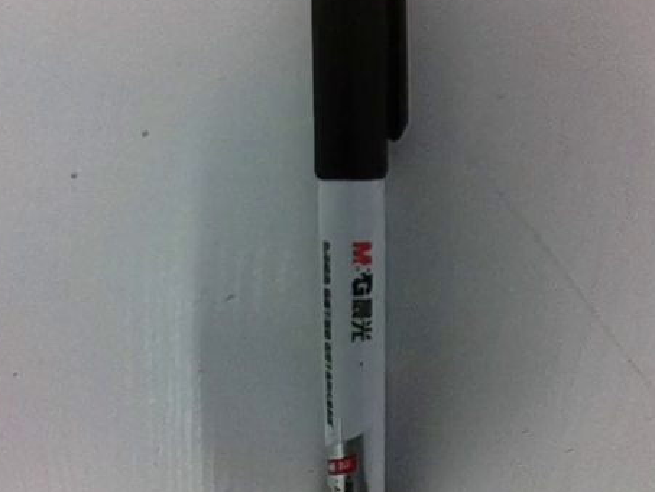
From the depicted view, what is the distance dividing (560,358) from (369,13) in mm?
66

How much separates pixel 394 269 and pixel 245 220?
28 millimetres

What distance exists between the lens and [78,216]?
95mm

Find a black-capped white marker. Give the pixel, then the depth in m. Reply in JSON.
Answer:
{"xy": [350, 324], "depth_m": 0.079}

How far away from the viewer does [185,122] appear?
8.7 centimetres

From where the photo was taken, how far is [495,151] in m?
0.078

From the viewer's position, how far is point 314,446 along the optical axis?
3.62 inches

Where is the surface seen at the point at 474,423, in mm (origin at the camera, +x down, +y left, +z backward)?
(33, -27, -85)

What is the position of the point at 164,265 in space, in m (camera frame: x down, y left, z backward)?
(0.003, 0.031, -0.092)

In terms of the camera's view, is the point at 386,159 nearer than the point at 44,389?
Yes

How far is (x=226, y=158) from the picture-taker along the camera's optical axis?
0.285ft

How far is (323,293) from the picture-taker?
0.264ft

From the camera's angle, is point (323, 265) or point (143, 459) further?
point (143, 459)

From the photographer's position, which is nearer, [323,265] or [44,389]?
[323,265]

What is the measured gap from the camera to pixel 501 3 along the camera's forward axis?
7.4cm

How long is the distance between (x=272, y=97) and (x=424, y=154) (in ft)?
0.091

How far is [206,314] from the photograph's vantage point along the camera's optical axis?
3.62 inches

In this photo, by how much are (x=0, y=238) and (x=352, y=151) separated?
8.5 centimetres
